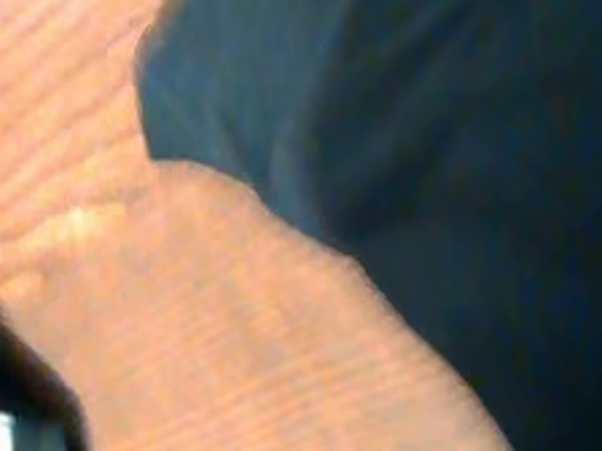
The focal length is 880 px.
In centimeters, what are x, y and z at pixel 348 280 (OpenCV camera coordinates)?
(1.4, 1.6, 25.2)

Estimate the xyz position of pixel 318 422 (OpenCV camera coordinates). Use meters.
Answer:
(0.006, 0.061, 0.273)

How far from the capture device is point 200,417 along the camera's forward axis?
0.31 meters

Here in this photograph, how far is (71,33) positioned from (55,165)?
0.05 meters

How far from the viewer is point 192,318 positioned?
0.981 feet

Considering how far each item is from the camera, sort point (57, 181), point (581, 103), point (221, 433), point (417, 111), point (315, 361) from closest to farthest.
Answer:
1. point (581, 103)
2. point (417, 111)
3. point (315, 361)
4. point (221, 433)
5. point (57, 181)

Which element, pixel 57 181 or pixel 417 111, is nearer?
pixel 417 111

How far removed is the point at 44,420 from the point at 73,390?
0.048 feet

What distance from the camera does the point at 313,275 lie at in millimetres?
260

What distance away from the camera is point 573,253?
0.20 metres

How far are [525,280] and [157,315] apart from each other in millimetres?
146

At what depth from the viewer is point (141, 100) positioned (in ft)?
0.93

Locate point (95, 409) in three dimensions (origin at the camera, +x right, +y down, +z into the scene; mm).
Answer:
(-74, 69, 346)

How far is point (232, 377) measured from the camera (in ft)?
0.96

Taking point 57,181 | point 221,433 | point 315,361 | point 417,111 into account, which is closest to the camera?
point 417,111

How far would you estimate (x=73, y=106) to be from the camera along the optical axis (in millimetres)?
310

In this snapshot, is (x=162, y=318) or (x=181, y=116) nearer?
(x=181, y=116)

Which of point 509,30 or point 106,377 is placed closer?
point 509,30

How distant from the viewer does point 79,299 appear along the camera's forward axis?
13.22 inches

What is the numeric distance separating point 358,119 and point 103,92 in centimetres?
10.9

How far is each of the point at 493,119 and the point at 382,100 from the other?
29 millimetres

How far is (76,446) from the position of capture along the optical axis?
36.2cm
